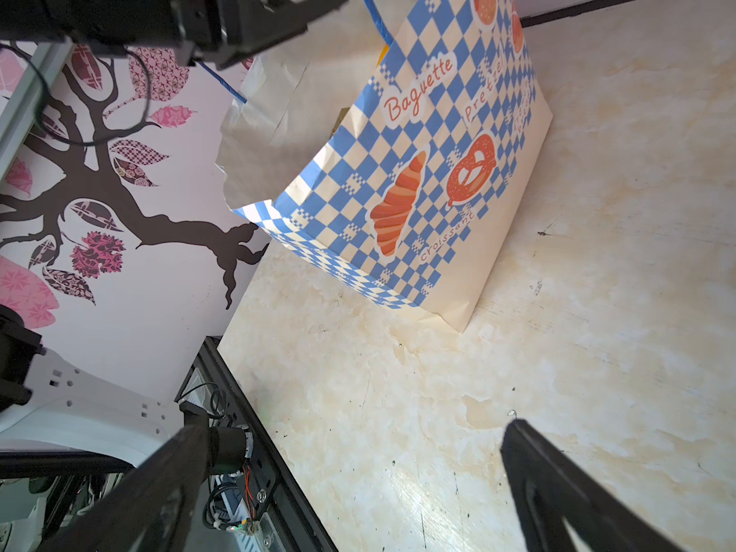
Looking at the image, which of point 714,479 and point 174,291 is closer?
point 714,479

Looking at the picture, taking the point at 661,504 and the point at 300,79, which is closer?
the point at 661,504

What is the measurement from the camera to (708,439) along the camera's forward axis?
0.24 metres

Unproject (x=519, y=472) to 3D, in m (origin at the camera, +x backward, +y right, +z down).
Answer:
(-0.092, 0.042, 0.052)

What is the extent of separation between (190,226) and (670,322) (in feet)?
2.47

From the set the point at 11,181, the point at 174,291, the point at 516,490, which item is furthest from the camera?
the point at 174,291

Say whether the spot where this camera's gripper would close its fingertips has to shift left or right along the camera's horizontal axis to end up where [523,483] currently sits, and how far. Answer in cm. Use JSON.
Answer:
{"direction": "right", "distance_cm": 4.9}

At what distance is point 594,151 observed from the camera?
34.5 cm

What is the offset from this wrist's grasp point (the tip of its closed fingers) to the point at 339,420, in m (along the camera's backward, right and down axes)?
(-0.335, -0.034, 0.138)

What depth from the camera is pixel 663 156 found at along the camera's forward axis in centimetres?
30.5

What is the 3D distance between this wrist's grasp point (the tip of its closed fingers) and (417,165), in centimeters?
16.2

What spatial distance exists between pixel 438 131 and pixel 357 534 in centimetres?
40.3

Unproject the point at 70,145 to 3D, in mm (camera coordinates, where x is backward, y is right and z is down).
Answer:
(-491, -505, -208)

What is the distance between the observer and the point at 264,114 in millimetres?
343

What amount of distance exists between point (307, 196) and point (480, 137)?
0.475ft

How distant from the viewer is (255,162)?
1.078ft

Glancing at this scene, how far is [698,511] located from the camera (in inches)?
9.05

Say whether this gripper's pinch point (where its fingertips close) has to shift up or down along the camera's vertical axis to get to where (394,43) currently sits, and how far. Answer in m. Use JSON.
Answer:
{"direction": "up", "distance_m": 0.158}

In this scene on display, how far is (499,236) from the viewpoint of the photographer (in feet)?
1.08

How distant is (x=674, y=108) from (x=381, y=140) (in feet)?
1.09

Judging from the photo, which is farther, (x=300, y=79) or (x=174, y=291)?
(x=174, y=291)

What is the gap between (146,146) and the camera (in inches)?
22.00

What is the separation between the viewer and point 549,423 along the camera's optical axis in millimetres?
290

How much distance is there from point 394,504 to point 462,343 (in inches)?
7.06

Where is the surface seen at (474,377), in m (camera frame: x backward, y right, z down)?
(-0.340, 0.112, 0.100)

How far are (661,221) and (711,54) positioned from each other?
17.0 centimetres

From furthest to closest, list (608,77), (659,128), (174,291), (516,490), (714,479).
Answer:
(174,291) → (608,77) → (659,128) → (714,479) → (516,490)
